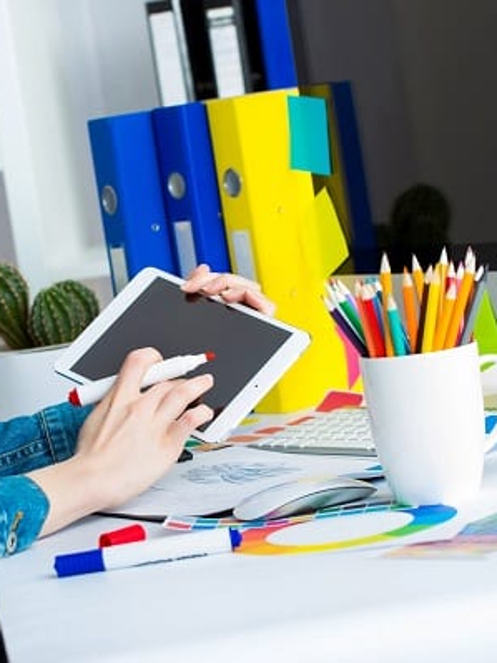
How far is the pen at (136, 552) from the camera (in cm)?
137.5
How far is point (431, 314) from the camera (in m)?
1.420
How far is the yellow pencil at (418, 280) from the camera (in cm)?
144.6
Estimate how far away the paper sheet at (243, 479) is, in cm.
161.4
